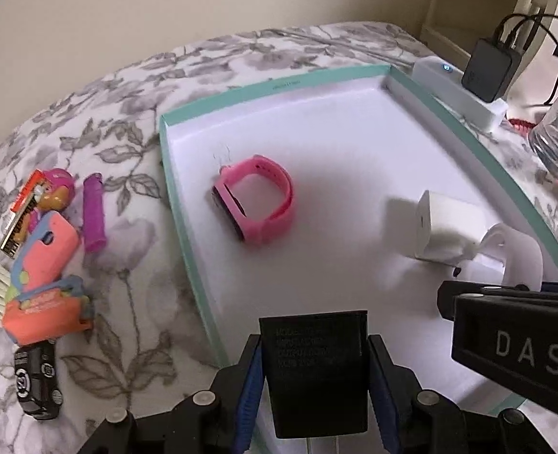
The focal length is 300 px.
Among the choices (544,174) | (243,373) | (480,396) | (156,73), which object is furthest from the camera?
(156,73)

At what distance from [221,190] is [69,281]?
123mm

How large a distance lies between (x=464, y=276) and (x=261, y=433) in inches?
5.22

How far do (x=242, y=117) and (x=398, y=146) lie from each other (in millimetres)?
136

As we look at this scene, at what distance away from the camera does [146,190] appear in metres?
0.220

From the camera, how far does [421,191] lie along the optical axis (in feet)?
0.655

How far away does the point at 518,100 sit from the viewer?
0.270 meters

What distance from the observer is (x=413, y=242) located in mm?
177

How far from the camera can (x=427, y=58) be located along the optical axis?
281mm

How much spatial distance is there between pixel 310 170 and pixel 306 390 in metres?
0.154

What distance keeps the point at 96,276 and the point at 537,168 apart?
16.34 inches

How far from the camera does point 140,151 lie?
0.248 meters

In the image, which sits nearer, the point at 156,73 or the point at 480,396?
the point at 480,396

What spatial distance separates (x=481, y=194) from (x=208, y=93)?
10.92 inches

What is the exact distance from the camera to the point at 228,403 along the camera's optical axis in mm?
72

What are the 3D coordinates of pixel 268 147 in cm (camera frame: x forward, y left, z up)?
(23.0, 0.9, 6.3)

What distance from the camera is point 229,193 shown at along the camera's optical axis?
180mm

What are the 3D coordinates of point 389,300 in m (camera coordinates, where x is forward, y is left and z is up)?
(0.158, -0.063, -0.041)

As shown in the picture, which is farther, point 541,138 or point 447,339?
point 541,138

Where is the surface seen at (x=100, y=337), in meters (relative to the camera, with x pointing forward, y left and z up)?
(0.159, 0.119, -0.066)

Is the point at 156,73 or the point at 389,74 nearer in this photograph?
the point at 389,74

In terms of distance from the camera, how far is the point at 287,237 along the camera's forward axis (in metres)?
0.184

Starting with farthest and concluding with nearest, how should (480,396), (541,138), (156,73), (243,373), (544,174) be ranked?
(156,73), (541,138), (544,174), (480,396), (243,373)
